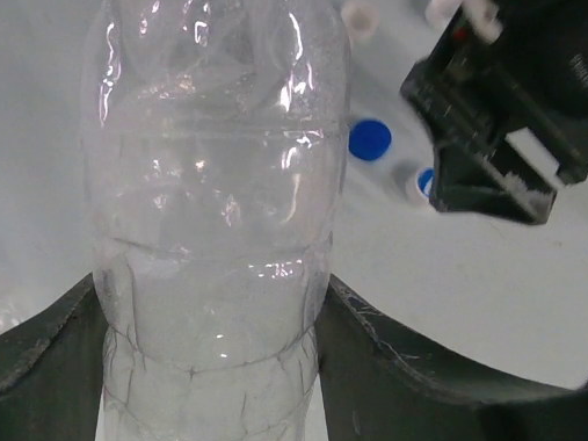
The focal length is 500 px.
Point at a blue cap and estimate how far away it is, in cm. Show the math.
Pixel: (370, 141)
Endpoints: (370, 120), (370, 160)
Apparent size = 160 - 120 = 40 px
Physical size: about 3.0 cm
Depth = focal length * physical size / apparent size = 500 * 3.0 / 40 = 37.5 cm
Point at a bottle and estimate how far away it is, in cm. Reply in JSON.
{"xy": [216, 76], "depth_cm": 8.8}
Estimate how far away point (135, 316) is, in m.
0.099
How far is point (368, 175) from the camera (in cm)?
36.3
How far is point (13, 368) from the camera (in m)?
0.078
